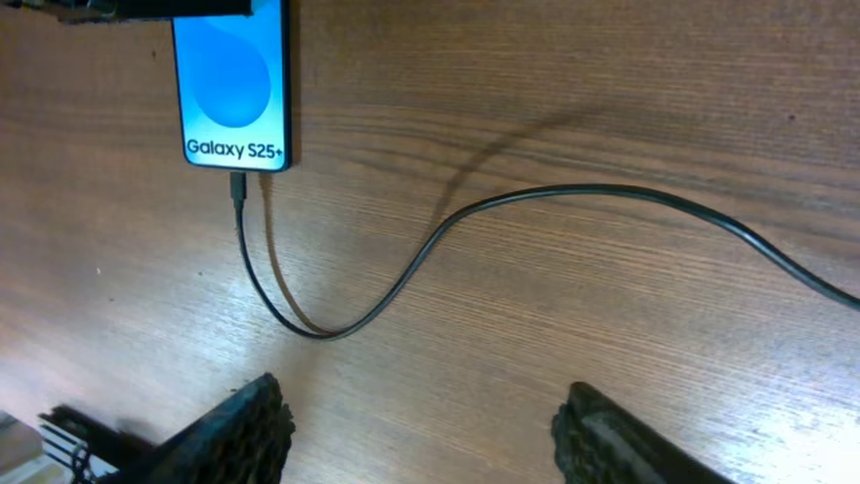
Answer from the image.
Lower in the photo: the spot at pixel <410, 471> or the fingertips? The spot at pixel <410, 471>
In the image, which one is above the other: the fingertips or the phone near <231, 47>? The phone near <231, 47>
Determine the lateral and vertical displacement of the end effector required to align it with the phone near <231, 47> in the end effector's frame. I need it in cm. Left: 12.7 centimetres / up: 6.8 centimetres
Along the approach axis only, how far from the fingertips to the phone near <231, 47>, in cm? 23.3 centimetres
